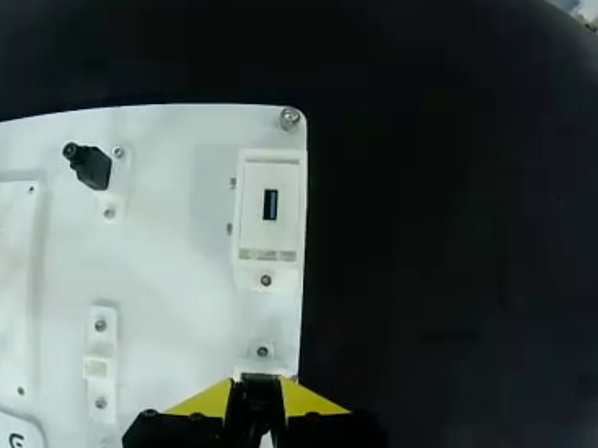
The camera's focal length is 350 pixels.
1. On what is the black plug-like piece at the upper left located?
The black plug-like piece is on the white board.
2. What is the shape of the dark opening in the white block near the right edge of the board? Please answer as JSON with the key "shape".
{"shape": "rectangle"}
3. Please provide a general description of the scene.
A white board with several white fittings and visible screws lies against a dark background. A black plug-like piece stands towards the upper left of the board. The black and yellow parts of a gripper are visible at the bottom of the view.
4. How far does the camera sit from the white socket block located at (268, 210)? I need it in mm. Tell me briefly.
The depth is 134 millimetres.
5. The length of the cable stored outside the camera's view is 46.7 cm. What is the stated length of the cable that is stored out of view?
46.7 cm
